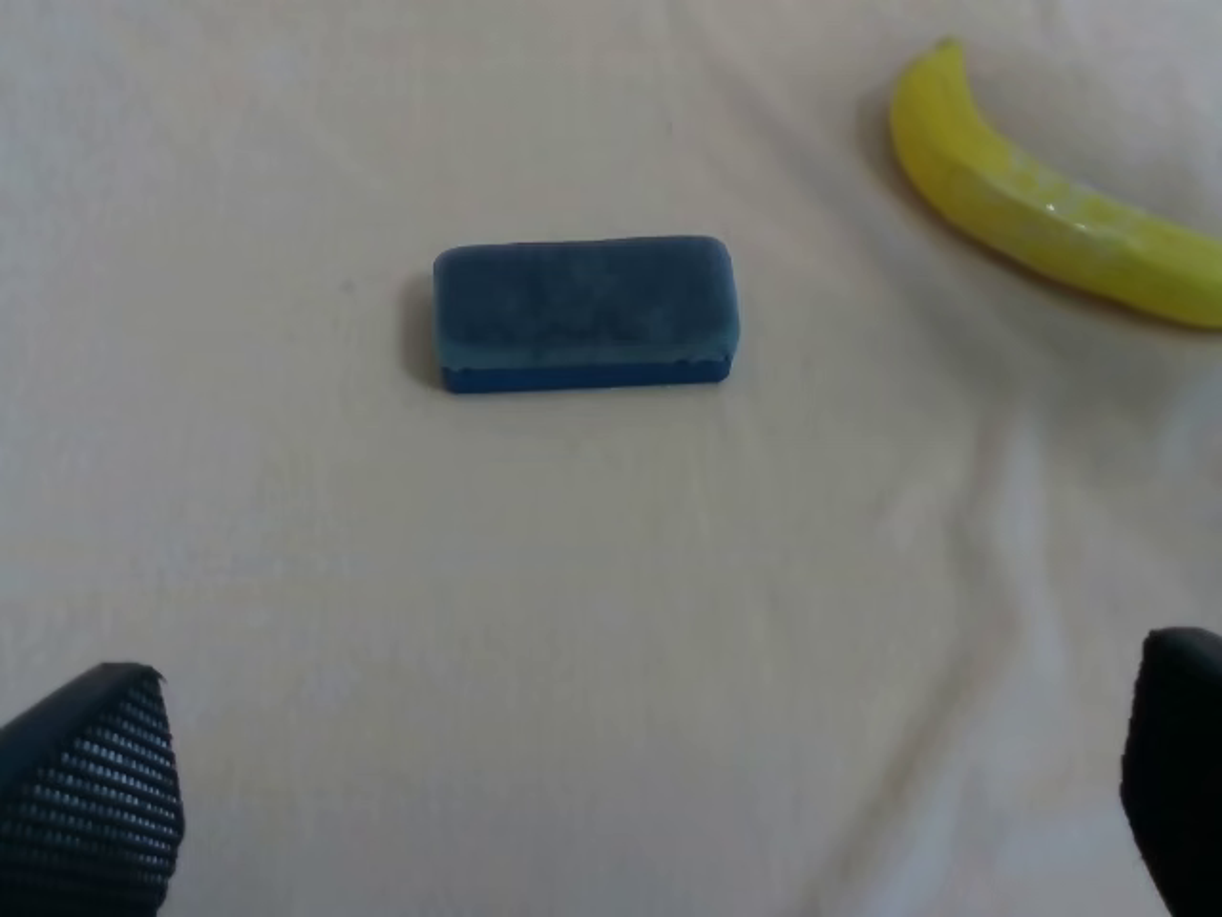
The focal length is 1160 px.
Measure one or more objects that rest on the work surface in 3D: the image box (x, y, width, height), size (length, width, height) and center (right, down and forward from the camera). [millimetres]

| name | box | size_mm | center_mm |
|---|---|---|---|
| blue rectangular eraser | [433, 237, 306, 157] | [112, 54, 26] | [-9, -53, 447] |

